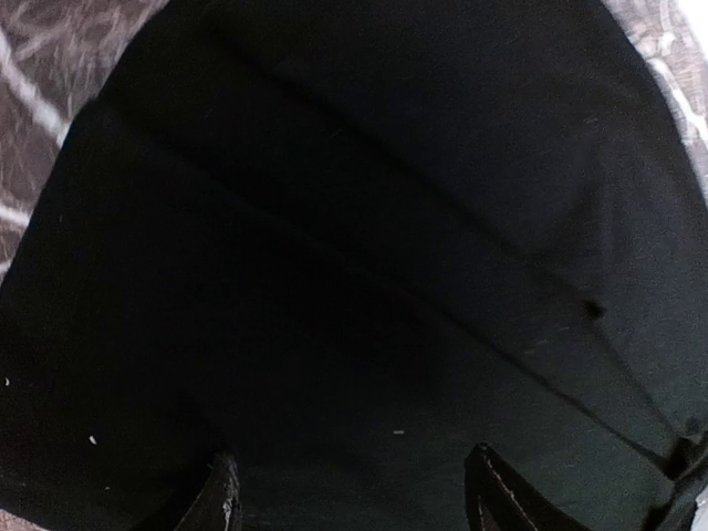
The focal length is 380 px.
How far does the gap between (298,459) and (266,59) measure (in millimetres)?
112

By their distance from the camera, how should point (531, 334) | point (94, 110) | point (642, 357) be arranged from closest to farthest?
1. point (94, 110)
2. point (531, 334)
3. point (642, 357)

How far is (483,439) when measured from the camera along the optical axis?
12.5cm

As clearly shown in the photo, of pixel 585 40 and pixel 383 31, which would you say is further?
pixel 585 40

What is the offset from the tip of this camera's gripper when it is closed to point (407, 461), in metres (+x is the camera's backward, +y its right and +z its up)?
(-0.023, 0.019, -0.012)

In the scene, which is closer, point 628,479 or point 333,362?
point 333,362

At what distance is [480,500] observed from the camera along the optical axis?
0.075 meters

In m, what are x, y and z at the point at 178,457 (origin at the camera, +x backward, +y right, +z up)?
(-0.092, -0.047, -0.054)

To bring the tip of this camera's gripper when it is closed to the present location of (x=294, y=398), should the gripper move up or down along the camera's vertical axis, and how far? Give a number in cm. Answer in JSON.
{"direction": "up", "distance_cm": 1.8}

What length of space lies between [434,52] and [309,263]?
2.90 inches

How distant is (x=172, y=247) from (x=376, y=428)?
79mm

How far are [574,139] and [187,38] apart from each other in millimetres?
137

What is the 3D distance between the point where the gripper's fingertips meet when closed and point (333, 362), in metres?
0.030

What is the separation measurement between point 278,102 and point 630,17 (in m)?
0.201

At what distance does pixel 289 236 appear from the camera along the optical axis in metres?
0.095

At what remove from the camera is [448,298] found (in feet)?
0.364

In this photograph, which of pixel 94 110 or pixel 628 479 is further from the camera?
pixel 628 479

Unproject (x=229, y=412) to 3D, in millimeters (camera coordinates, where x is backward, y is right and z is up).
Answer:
(-95, -31, -39)

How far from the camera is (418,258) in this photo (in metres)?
0.106

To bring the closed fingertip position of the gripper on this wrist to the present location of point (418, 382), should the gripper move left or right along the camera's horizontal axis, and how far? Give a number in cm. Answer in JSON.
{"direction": "right", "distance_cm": 2.0}

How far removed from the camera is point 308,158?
0.306 feet

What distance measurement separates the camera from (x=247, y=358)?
0.311ft

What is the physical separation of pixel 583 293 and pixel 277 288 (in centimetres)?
12.1

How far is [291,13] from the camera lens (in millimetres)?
86

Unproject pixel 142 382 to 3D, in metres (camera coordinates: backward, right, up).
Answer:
(-0.087, -0.053, -0.030)

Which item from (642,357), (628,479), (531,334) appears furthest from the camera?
(628,479)

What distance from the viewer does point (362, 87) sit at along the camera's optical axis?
0.095 m
